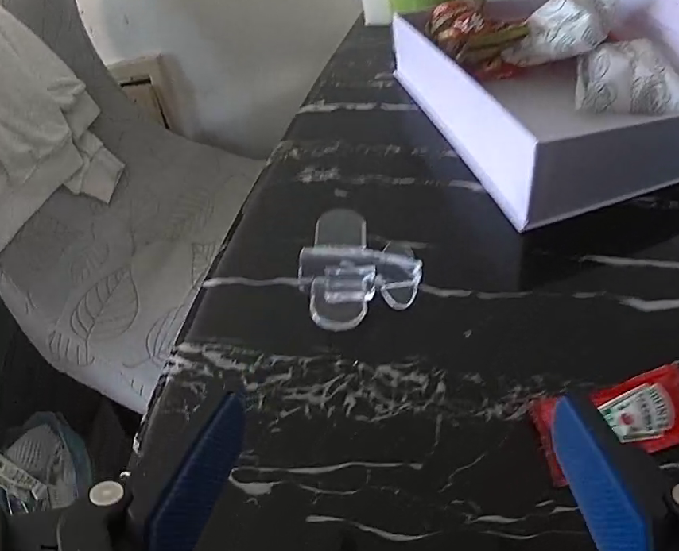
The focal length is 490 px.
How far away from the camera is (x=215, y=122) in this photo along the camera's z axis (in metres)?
0.915

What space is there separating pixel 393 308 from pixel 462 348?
0.133ft

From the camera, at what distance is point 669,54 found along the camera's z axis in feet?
1.019

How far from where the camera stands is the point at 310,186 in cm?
31.3

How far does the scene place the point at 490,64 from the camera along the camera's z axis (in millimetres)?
347

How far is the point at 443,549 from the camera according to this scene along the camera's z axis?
0.159 metres

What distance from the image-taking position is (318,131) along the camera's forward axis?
356 mm

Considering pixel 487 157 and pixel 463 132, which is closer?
pixel 487 157

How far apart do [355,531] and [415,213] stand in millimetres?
178

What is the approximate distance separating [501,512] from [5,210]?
73.0 centimetres

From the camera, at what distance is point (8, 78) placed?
58.1cm

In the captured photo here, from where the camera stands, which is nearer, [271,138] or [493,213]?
[493,213]

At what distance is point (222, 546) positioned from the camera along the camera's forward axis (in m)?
0.173

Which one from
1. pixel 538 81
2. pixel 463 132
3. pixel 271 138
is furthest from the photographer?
pixel 271 138

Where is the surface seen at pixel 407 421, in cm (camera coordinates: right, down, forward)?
(2.7, 6.1, 19.7)

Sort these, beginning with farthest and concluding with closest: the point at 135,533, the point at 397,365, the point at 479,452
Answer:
1. the point at 397,365
2. the point at 479,452
3. the point at 135,533

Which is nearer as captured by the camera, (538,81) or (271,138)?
(538,81)

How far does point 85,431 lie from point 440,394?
0.811 m

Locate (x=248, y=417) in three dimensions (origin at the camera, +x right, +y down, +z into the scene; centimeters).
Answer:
(-4.2, 6.3, 21.1)

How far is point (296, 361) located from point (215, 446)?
5.07 inches

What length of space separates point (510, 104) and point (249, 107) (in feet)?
2.101

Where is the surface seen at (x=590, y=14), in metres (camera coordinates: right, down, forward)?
(0.174, -0.187, 0.278)

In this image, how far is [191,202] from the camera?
2.548ft
